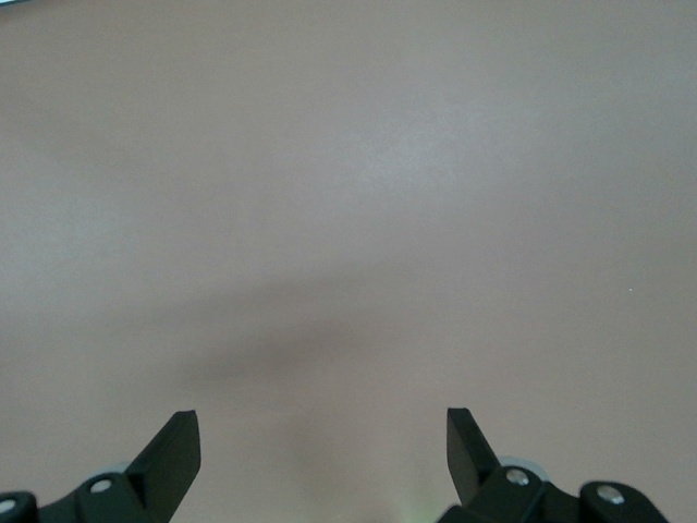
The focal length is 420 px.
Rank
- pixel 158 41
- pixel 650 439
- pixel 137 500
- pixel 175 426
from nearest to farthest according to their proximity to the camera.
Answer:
pixel 137 500 → pixel 175 426 → pixel 158 41 → pixel 650 439

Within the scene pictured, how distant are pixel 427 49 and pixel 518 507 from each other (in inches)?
24.78

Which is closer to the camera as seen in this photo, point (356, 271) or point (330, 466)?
point (356, 271)

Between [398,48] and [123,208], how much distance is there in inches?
18.82

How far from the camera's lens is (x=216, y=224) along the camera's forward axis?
648mm

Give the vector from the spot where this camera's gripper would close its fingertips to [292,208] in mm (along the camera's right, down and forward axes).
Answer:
(-79, -143, 478)

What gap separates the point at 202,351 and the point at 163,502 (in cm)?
58.6

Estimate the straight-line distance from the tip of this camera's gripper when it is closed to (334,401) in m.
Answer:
0.543

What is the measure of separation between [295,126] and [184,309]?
13.13 inches

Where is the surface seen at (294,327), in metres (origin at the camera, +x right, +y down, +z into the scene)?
(-0.089, 0.101, 0.666)

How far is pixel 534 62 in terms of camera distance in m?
0.602

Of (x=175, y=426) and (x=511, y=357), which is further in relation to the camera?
(x=511, y=357)

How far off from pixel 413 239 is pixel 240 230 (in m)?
0.266

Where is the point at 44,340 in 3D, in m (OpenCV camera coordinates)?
(-0.501, 0.126, 0.681)

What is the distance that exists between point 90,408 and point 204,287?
288 millimetres

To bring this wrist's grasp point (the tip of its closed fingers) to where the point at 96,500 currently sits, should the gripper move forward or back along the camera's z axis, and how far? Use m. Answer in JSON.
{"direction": "back", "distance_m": 0.065}

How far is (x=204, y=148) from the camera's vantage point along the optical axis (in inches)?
24.88

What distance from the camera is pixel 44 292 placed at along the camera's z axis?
0.670 metres

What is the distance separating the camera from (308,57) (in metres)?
0.610

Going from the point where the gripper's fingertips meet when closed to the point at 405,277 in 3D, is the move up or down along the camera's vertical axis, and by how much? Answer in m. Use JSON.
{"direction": "up", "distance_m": 0.038}

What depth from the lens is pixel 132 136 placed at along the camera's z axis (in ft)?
2.076

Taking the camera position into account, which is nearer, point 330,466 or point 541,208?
point 541,208

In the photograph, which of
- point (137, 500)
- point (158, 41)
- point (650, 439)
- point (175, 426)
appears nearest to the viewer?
point (137, 500)

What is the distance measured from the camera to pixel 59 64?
62.2 cm

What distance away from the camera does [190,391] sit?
0.685 meters

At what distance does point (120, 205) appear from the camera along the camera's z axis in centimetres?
64.7

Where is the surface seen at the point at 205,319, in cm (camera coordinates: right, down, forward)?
(-23.2, 9.0, 66.8)
